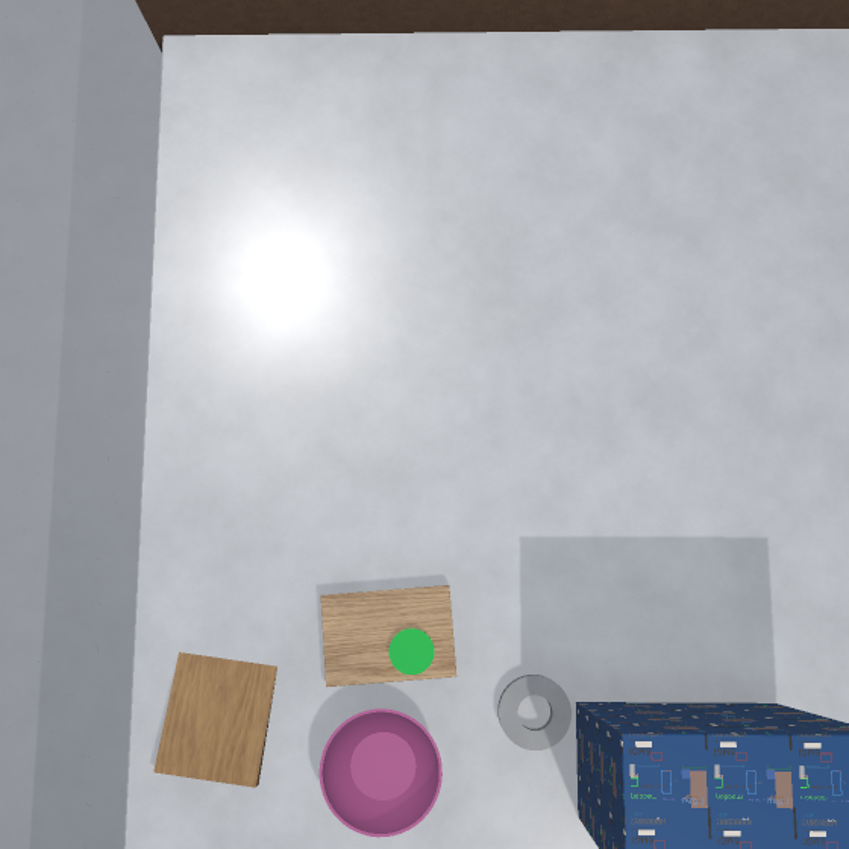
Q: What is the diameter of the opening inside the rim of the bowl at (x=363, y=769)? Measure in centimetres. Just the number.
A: 10
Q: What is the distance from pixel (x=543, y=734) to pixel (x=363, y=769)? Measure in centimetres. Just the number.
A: 17
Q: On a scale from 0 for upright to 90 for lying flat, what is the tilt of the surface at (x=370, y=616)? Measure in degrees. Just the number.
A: 90
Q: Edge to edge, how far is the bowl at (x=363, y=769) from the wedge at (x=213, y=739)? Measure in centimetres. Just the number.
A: 6
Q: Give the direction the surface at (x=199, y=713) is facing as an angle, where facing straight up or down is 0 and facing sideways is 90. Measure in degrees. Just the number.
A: 8
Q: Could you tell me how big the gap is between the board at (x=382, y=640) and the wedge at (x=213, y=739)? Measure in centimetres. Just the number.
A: 5
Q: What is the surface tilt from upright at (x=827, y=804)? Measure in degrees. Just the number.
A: 90
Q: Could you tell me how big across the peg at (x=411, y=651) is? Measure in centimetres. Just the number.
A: 4
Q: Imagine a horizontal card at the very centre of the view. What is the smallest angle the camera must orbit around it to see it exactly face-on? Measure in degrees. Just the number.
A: 10
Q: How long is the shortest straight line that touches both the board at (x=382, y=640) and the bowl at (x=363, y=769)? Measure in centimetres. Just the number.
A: 3
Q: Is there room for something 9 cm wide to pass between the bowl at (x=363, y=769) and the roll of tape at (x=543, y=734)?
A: No.
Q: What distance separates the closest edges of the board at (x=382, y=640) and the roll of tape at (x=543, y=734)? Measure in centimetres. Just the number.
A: 5
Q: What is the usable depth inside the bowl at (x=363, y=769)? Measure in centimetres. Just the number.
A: 4
